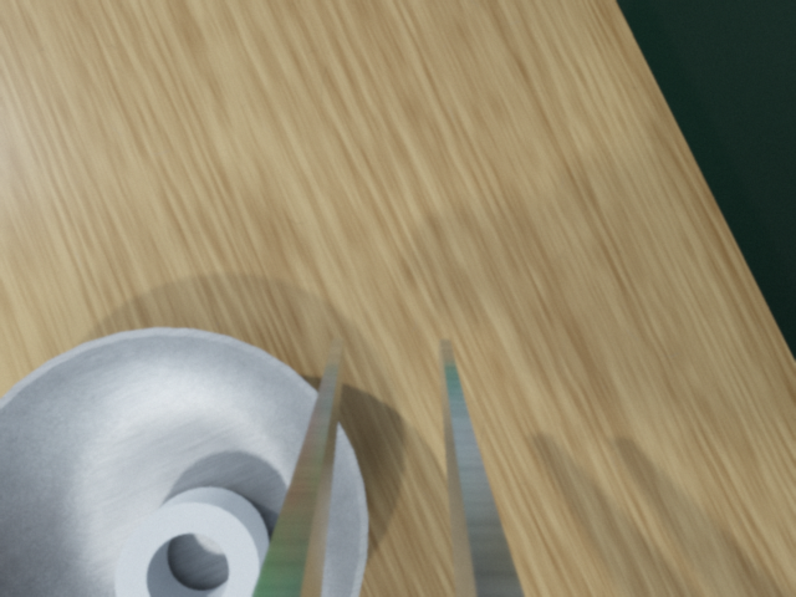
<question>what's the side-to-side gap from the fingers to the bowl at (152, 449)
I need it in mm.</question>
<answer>left 108 millimetres</answer>
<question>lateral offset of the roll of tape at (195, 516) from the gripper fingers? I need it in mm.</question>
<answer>left 79 millimetres</answer>
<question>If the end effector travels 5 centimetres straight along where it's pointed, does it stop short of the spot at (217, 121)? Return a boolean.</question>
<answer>true</answer>
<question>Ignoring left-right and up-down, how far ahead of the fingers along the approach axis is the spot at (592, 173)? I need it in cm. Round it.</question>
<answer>12 centimetres</answer>
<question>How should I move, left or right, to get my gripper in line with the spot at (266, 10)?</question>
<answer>left</answer>
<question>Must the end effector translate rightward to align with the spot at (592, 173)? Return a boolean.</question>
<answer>true</answer>
